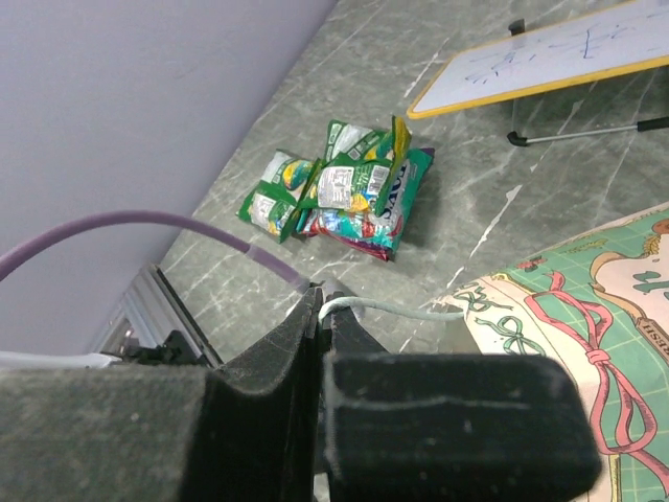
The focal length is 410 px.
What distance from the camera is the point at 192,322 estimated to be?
2.269ft

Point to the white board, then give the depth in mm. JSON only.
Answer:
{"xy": [544, 52], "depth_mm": 406}

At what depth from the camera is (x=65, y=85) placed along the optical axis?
0.59 m

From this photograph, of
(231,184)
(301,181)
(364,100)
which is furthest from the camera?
(231,184)

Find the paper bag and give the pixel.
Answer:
[585, 314]

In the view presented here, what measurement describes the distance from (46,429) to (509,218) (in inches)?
18.80

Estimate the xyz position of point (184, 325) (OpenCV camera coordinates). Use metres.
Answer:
(-0.267, 0.132, 0.694)

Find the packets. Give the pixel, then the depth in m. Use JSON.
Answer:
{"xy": [345, 194], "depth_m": 0.482}

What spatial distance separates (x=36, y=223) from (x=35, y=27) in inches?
11.33

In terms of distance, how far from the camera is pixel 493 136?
50.2 cm

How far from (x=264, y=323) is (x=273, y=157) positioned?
10.57 inches

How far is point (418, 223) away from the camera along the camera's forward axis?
1.703ft

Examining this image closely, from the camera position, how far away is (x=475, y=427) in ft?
0.12

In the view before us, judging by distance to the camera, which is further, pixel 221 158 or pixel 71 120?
pixel 221 158

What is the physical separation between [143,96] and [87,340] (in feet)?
1.63

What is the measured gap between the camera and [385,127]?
1.968 feet

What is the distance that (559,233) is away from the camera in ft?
1.40

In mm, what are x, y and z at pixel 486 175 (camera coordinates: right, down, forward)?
(173, -87, 491)

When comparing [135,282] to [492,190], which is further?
[135,282]

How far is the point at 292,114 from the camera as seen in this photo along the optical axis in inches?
28.56
